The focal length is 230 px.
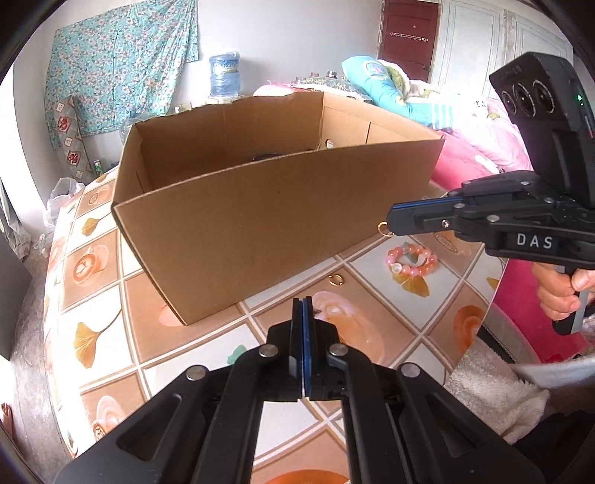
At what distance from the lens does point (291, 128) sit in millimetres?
332

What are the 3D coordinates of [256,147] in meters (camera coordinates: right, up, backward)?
(-0.065, 0.158, -0.321)

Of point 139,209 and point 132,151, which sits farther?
point 132,151

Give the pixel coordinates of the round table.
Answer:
(93, 335)

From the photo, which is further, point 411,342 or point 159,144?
point 159,144

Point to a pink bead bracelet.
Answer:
[411,258]

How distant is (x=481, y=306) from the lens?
0.177 m

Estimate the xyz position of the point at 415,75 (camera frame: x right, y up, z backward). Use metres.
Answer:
(1.425, 2.140, -1.893)

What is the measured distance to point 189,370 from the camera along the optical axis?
6.3 cm

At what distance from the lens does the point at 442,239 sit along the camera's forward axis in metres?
0.246

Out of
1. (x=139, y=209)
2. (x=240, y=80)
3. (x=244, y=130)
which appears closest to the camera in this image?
(x=139, y=209)

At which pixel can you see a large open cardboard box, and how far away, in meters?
[260, 223], 0.131 meters

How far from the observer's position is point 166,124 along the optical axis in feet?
0.719

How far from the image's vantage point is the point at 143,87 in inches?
44.86

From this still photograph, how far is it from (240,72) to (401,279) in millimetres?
2208

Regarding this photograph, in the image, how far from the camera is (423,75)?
181.8 cm

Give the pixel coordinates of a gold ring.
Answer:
[334,279]

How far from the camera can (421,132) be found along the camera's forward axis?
0.219m

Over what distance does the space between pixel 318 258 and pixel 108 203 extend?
13.41 inches

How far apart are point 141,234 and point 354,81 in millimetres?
929

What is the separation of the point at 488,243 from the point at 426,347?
0.356 feet

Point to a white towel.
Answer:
(494,390)
